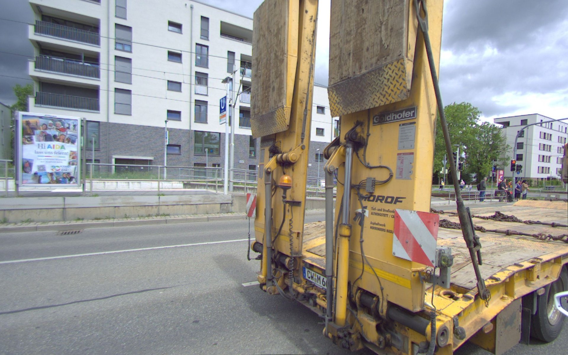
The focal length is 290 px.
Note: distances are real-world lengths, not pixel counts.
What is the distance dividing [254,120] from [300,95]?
23.8 inches

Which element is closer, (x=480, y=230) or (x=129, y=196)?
(x=480, y=230)

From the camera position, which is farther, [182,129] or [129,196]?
[182,129]

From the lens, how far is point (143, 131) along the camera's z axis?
94.0 feet

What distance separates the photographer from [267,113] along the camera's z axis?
9.81 feet

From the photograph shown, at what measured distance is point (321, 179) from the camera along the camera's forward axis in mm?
2163

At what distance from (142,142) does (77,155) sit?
73.6 ft

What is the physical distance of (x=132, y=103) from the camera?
92.0 ft

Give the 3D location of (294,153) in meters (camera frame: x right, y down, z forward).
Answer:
(0.08, -0.25, 2.98)

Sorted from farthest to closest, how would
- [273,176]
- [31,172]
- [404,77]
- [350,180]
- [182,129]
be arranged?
1. [182,129]
2. [31,172]
3. [273,176]
4. [350,180]
5. [404,77]

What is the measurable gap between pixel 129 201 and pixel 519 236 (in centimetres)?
917

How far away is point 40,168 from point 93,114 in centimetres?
2236

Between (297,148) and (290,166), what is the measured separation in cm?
20

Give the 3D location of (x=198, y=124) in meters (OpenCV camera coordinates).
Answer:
(-9.47, -5.70, 31.33)

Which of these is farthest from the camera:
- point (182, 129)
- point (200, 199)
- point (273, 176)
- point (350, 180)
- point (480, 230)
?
point (182, 129)

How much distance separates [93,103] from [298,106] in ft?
99.0

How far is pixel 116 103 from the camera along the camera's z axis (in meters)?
27.5

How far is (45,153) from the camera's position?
7.79 metres

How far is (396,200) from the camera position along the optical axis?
1.75 m

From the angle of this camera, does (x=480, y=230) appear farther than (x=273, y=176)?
Yes

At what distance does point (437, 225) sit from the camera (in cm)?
359

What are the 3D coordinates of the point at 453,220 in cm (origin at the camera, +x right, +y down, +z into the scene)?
(218, 51, 380)

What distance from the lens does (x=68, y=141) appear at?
26.4 feet
